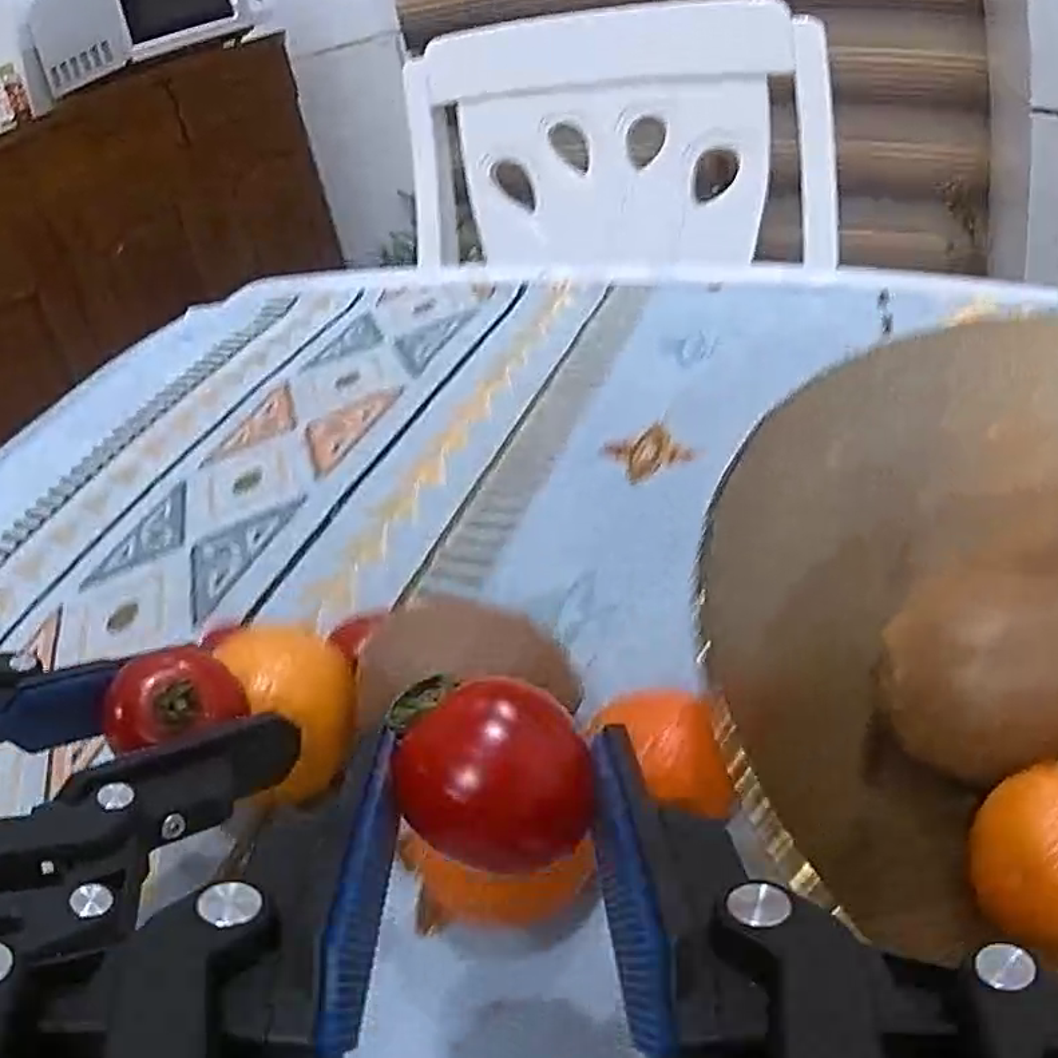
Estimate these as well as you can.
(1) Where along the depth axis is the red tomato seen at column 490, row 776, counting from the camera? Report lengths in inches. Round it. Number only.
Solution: 4
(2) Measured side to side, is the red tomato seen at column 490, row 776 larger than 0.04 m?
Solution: No.
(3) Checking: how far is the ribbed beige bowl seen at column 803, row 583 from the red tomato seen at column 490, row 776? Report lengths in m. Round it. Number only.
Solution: 0.14
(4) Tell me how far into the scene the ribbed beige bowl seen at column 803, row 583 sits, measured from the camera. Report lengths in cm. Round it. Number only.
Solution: 22
